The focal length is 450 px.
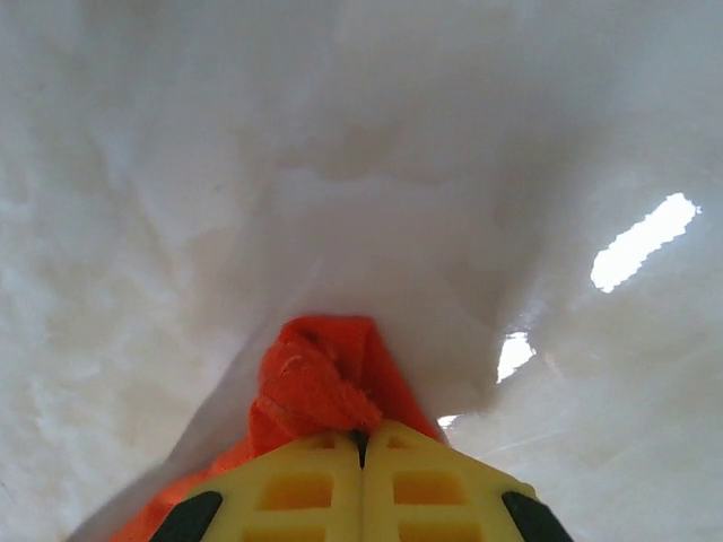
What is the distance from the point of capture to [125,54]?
0.071 meters

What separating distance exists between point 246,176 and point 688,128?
67 millimetres

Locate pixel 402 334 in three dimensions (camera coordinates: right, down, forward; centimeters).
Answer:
(0.8, 1.1, 8.6)

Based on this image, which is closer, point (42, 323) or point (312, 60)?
point (312, 60)

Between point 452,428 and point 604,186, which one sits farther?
point 452,428

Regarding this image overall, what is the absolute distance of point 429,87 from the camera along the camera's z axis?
0.065 meters

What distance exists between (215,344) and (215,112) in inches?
1.91

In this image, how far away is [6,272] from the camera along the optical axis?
98 millimetres

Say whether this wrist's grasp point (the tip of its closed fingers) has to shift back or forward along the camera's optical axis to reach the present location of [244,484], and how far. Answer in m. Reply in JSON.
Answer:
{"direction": "back", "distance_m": 0.028}

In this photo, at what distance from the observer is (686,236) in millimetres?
67

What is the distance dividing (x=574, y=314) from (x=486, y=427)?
0.102 feet

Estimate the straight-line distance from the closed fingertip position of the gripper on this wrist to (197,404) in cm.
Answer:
4.2

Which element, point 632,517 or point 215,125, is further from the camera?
point 632,517

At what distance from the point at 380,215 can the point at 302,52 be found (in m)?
0.028

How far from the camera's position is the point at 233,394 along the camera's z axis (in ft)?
0.335

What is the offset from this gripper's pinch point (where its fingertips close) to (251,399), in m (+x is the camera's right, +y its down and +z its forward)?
(-0.026, -0.007, 0.008)

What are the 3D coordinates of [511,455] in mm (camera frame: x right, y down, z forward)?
(32, 38, 94)

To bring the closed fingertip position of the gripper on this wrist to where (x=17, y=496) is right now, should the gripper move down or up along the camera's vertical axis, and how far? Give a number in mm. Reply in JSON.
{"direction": "down", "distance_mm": 37}

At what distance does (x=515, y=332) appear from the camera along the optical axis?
8.0cm

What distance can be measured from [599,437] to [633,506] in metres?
0.021

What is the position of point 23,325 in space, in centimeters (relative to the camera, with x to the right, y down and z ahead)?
(-8.1, 1.2, 10.5)

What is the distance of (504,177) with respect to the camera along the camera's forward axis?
0.224 feet

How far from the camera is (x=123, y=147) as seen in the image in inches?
3.09

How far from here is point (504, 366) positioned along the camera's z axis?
8.4 centimetres
